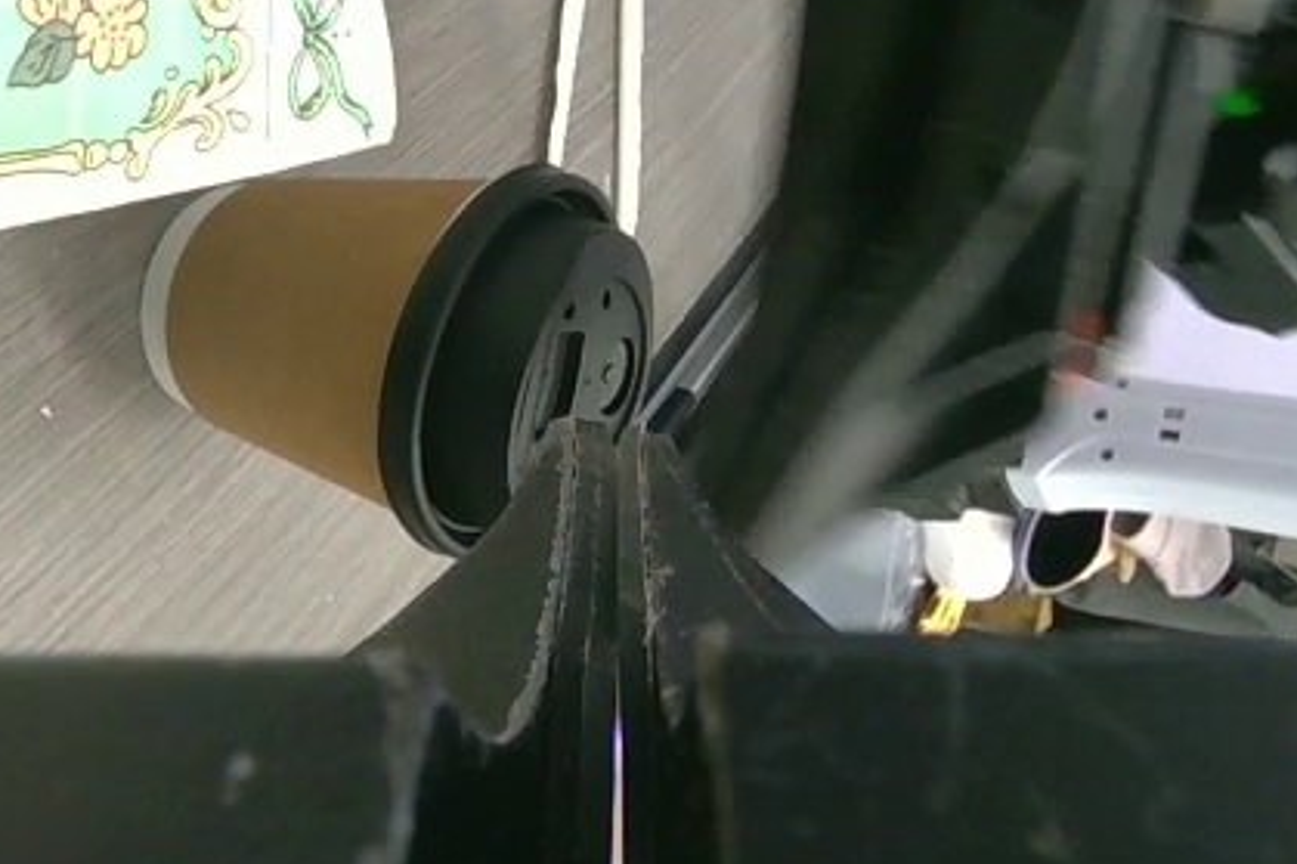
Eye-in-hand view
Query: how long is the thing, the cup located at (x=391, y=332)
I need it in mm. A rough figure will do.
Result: roughly 121 millimetres
